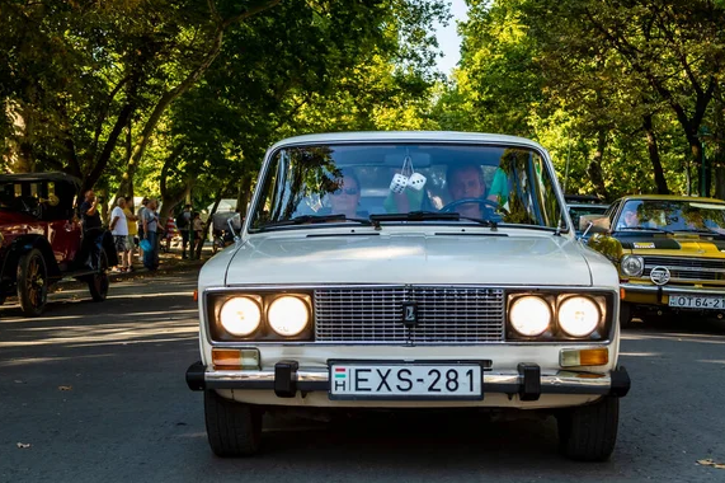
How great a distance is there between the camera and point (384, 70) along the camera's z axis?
59.8 meters

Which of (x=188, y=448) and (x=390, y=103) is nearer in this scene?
(x=188, y=448)

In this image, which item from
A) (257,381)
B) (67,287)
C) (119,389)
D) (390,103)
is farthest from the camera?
(390,103)

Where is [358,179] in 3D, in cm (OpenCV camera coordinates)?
(-2, -36, 680)

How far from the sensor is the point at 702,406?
8104 mm

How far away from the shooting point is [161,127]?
4418 centimetres

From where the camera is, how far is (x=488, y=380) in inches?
211

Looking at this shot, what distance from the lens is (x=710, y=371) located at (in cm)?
1009

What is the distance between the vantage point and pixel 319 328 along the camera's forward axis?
18.0ft

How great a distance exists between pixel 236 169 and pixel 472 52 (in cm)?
3291

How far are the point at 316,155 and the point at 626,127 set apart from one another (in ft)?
86.7

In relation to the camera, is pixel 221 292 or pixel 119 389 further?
pixel 119 389

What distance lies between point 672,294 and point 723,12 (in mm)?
15338

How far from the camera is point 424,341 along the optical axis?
5.46m

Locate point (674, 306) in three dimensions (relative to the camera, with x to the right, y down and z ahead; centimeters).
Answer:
(360, 75, 1360)

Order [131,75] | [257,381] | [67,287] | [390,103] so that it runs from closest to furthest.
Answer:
1. [257,381]
2. [67,287]
3. [131,75]
4. [390,103]

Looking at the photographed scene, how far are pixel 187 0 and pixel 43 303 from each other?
11.4 meters

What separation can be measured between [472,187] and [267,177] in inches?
50.4

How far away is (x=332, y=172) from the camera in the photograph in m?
6.91

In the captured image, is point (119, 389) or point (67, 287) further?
point (67, 287)

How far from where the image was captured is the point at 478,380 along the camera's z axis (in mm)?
5349

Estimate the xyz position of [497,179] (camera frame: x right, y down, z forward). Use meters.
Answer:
(0.78, -0.36, 6.85)

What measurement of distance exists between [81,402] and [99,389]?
0.60 m
